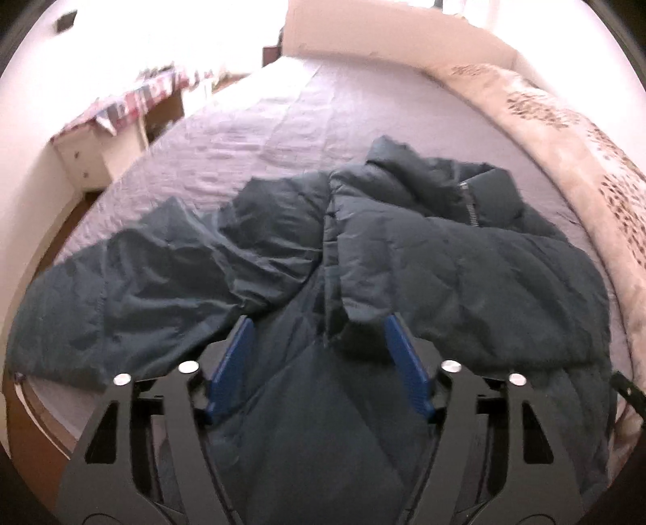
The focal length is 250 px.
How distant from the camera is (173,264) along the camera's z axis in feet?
0.574

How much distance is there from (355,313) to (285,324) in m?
0.048

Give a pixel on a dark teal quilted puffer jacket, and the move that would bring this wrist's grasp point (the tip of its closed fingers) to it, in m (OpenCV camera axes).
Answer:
(464, 267), offset (0.132, -0.026, 0.066)

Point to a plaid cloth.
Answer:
(121, 105)

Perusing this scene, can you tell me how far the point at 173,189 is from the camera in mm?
335

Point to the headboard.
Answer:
(384, 45)

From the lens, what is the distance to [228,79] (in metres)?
2.621

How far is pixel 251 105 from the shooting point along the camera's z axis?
0.574m

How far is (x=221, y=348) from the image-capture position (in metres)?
0.088

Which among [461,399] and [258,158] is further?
[258,158]

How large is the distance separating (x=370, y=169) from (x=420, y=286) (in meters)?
0.185

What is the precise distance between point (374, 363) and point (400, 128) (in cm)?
56.4

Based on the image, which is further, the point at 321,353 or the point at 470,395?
the point at 321,353

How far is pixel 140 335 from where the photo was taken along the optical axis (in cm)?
13.2

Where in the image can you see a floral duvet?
[565,121]

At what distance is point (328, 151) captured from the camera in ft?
1.357

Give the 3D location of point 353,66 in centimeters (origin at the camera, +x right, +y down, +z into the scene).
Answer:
(19.3, -112.1, 111.8)

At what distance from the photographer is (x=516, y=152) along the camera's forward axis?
580 mm

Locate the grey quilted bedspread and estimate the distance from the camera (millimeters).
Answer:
[303, 121], 498 millimeters

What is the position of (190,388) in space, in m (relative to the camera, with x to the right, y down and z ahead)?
(-0.043, 0.043, 0.064)

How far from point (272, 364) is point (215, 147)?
429 mm

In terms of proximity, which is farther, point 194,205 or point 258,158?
point 258,158
